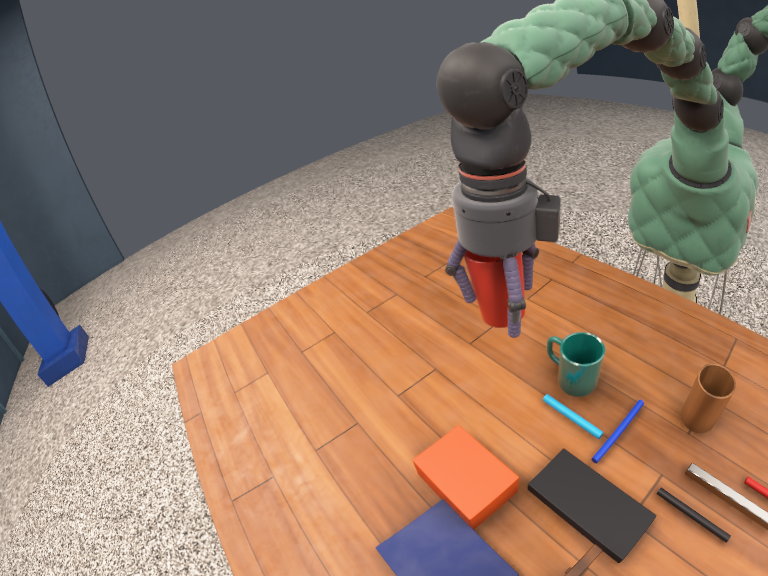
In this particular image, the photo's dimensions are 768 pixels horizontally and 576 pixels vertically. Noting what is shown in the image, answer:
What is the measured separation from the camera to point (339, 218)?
11.629 feet

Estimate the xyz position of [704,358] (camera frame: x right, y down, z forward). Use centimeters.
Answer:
(59.7, 13.1, 54.9)

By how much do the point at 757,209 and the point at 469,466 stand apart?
338.8 cm

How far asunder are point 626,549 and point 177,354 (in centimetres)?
270.4

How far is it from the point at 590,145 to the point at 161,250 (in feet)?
17.083

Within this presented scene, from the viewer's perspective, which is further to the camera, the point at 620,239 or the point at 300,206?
the point at 300,206

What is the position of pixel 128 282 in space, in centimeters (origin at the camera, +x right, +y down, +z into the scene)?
(-290.7, -6.3, 379.8)

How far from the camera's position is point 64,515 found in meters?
1.412

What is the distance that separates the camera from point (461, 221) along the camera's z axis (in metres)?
0.356

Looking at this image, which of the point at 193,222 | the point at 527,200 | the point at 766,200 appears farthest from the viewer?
the point at 193,222

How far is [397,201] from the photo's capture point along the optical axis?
3.537 m

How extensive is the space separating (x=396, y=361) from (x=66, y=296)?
554.3 cm

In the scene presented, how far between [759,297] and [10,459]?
5.166m

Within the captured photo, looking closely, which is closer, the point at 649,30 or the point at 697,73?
the point at 649,30

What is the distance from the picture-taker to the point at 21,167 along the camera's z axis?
127.28 inches

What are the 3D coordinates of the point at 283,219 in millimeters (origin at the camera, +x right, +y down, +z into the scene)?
(-1039, -708, 3913)

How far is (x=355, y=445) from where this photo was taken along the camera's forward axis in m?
0.631

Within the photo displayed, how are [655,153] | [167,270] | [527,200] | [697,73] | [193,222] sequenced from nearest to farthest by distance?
[527,200] < [697,73] < [655,153] < [167,270] < [193,222]

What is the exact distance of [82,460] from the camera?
1.746 meters

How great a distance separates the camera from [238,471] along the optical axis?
2.064ft

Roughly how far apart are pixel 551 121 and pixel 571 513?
17.880ft

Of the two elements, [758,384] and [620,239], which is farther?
[620,239]

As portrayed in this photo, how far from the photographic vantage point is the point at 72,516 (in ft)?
4.616
